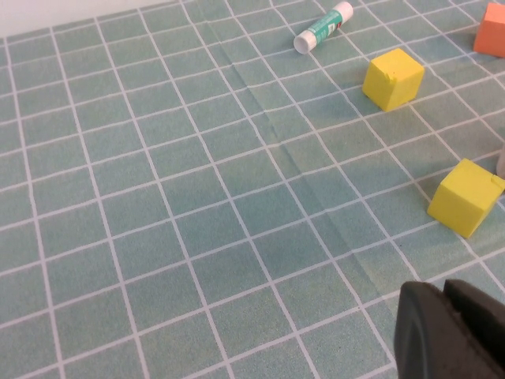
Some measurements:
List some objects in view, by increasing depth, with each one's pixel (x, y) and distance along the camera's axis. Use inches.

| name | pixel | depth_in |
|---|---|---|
| yellow cube | [466, 196] | 13.3 |
| yellow cube | [393, 79] | 16.6 |
| white and teal tube | [318, 31] | 19.6 |

